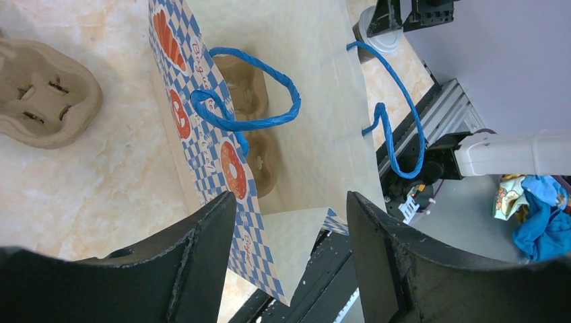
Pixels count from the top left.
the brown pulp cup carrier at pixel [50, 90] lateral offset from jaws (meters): left by 0.29
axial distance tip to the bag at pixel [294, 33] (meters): 0.24
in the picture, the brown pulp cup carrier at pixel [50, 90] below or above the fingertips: above
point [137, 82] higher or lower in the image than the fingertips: higher
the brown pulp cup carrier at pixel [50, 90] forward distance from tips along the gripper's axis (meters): 0.21
